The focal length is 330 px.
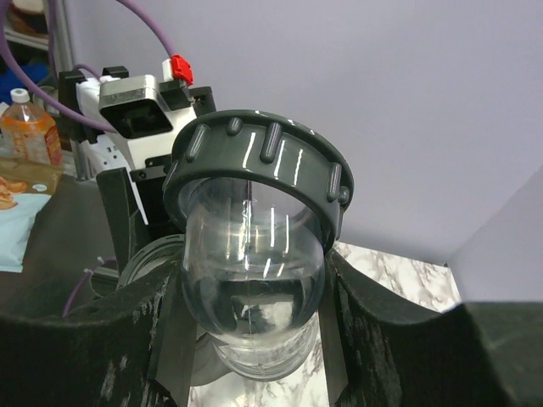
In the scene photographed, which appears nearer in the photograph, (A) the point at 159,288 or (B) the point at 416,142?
(A) the point at 159,288

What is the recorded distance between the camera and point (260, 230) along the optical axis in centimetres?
10.9

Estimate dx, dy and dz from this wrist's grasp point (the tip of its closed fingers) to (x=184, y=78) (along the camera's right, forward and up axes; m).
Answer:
(-0.060, 0.097, 0.114)

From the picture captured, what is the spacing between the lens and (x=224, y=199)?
0.385ft

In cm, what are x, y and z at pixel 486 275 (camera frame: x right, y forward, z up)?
(53.9, 83.4, -17.7)

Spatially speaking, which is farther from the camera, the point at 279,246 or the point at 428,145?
the point at 428,145

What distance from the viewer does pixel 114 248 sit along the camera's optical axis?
0.770 feet

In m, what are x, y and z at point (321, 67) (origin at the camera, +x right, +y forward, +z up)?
(0.092, 0.636, 0.264)

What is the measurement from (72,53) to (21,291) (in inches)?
18.30

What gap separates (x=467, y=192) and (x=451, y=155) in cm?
13.1

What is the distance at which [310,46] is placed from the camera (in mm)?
613

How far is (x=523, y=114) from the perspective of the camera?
667 mm

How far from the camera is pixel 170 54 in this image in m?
0.27

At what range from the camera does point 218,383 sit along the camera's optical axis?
1.954 feet

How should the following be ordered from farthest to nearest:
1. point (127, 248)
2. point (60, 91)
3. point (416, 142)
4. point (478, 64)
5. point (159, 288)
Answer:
point (416, 142) > point (478, 64) > point (60, 91) > point (127, 248) > point (159, 288)

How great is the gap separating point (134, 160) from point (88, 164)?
68.4cm

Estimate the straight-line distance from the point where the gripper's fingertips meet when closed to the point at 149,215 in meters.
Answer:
0.15

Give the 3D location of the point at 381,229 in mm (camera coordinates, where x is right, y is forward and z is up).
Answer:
(297, 920, -67)

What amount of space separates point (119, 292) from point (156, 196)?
172 millimetres

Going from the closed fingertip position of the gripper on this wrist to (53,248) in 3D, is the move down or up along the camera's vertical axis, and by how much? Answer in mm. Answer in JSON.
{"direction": "down", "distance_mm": 71}

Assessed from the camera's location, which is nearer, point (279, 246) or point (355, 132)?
point (279, 246)

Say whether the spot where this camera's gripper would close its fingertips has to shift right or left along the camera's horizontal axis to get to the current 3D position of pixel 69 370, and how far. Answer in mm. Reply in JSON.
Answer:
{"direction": "left", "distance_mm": 31}

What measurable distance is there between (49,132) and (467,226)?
1.08 metres

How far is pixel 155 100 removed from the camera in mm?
226

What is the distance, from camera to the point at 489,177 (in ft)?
2.55

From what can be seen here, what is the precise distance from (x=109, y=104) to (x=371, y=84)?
55.2 cm

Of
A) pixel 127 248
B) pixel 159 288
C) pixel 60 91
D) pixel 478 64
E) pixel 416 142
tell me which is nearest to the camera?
pixel 159 288
